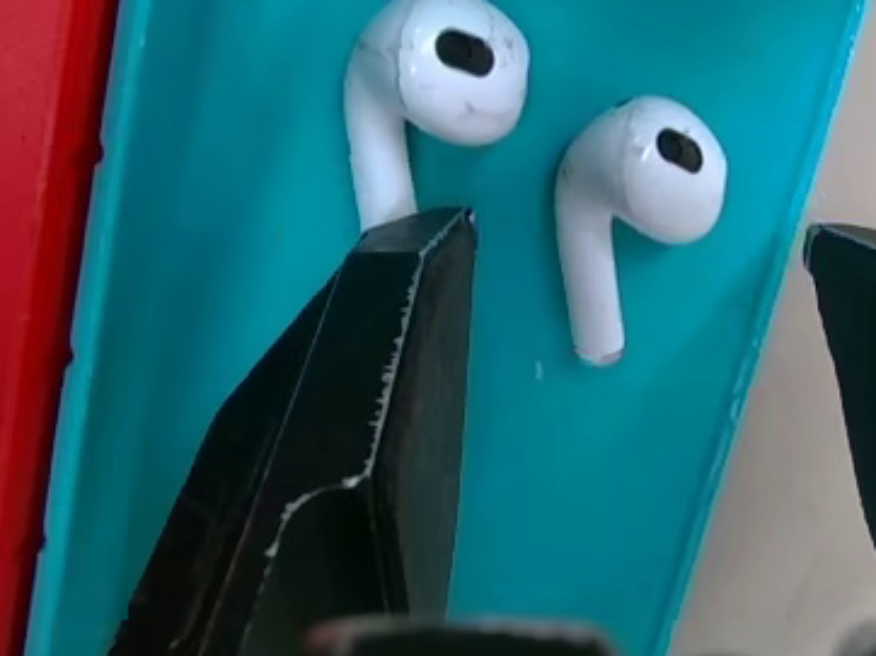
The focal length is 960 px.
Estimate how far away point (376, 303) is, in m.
0.08
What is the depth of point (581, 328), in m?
0.11
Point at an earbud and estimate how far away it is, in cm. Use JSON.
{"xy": [439, 61], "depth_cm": 9.5}
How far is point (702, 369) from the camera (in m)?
0.12
